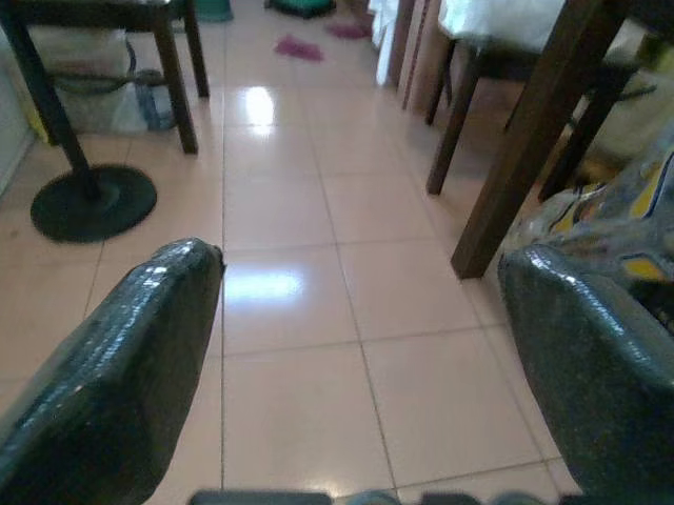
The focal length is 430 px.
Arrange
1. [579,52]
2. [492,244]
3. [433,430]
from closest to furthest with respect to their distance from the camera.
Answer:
[579,52] < [433,430] < [492,244]

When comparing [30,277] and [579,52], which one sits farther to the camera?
[30,277]

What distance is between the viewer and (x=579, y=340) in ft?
0.23

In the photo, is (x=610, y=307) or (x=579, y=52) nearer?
(x=610, y=307)

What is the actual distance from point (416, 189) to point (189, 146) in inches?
27.70

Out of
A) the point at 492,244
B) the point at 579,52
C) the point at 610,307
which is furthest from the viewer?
the point at 492,244

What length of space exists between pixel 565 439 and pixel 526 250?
0.04 metres

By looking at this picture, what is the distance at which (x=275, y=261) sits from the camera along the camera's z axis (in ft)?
3.47

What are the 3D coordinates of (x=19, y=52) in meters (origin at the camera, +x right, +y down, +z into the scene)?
(-0.614, -0.379, 0.840)

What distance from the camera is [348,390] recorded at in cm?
85.8

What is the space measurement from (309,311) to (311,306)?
15mm

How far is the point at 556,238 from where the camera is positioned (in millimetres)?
1039

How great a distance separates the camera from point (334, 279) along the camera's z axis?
103.7 cm

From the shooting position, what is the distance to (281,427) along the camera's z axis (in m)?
0.80

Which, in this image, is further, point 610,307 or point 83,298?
point 83,298

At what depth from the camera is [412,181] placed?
4.382ft

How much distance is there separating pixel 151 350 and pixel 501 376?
3.148 feet

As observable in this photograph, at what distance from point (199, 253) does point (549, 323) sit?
0.07 meters

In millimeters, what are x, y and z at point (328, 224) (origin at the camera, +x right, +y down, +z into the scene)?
(-19, -59, 1163)

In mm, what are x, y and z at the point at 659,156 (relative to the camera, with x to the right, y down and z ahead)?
(699, -194, 918)

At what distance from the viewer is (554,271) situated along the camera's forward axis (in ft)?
0.27

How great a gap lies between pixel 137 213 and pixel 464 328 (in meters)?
0.85

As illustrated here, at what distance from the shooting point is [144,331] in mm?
65
